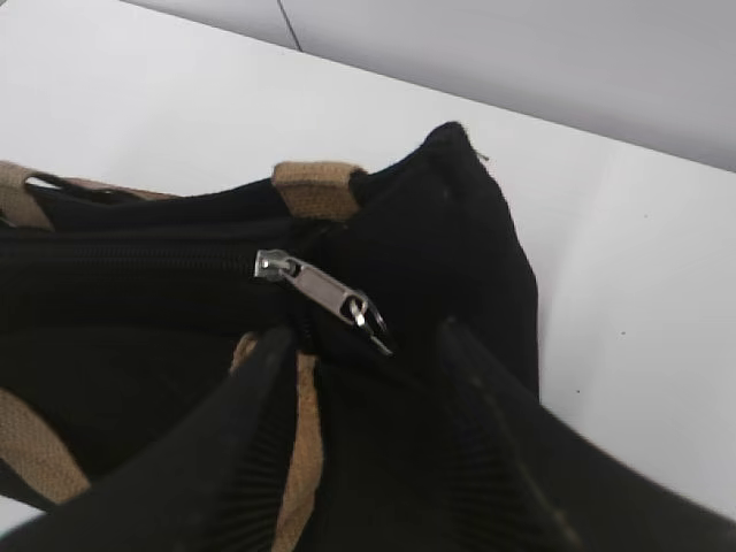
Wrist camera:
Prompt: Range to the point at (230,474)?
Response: 0.069 meters.

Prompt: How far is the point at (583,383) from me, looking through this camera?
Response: 0.299 meters.

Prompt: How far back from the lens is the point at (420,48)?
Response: 0.450 meters.

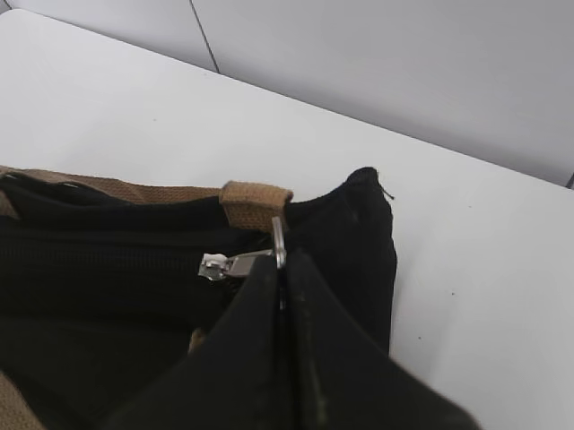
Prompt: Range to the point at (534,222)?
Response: 0.337 meters.

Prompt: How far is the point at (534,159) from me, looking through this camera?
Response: 0.401 meters.

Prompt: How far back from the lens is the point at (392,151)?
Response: 0.407 meters.

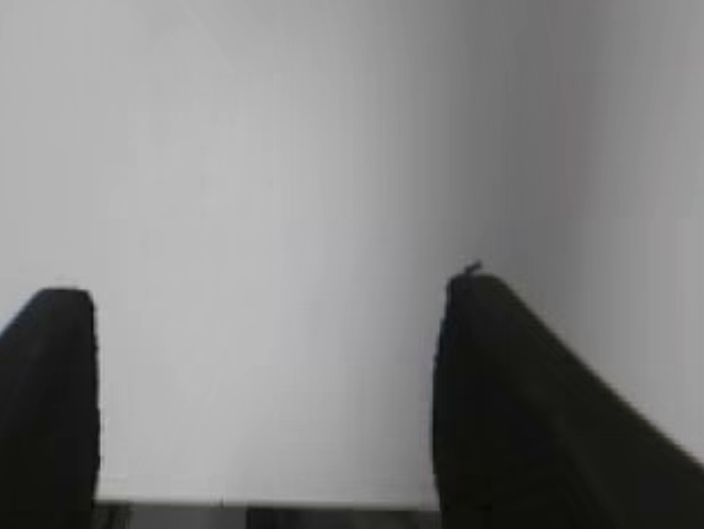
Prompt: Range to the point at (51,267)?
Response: 0.328 meters.

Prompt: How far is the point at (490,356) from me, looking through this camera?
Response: 0.102 meters.

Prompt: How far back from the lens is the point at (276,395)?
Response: 0.347 meters.

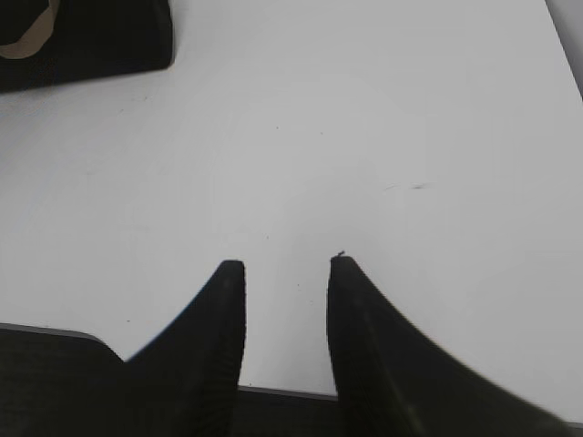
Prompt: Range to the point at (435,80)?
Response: 0.468 meters.

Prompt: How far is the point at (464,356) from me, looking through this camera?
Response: 0.320 meters.

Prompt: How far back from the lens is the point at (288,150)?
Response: 0.416 meters.

